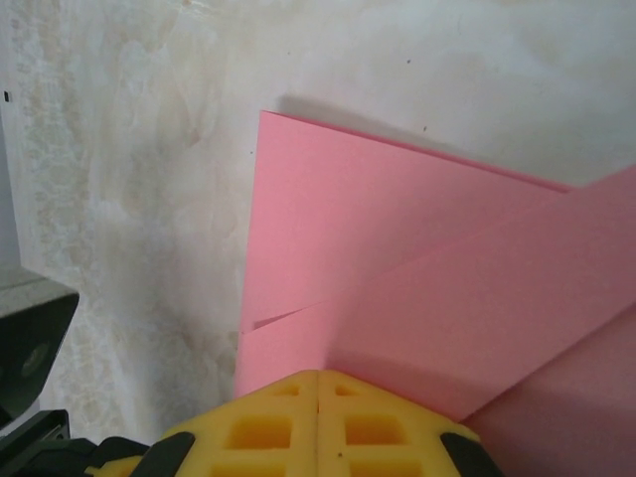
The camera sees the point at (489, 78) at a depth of 2.4 inches.
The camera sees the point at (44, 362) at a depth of 4.4 inches.
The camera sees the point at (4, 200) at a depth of 19.0 inches.
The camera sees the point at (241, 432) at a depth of 2.7 inches.
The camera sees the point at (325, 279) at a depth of 3.6 inches.
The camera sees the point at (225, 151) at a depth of 4.7 inches.
